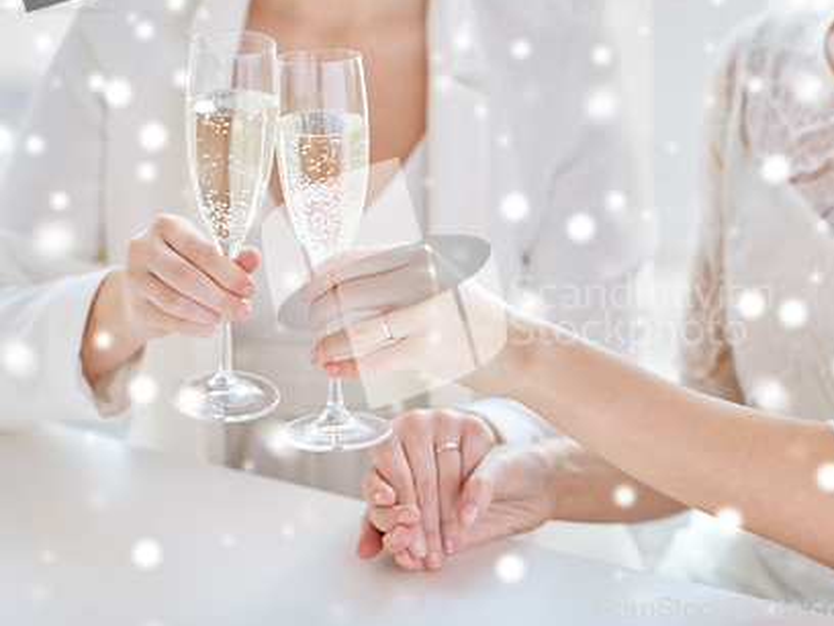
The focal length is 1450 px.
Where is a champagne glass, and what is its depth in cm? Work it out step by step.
Position in the image: (328, 201)
Edges: (323, 50), (336, 446)
Apparent size = √((336 - 323)² + (446 - 50)²) = 396 px
Actual size ≈ 22.0 cm
Depth = focal length × actual size / apparent size = 1450 × 22.0 / 396 = 80.6 cm
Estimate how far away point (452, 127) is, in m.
1.18
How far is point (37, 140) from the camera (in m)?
1.20
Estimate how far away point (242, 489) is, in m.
0.95
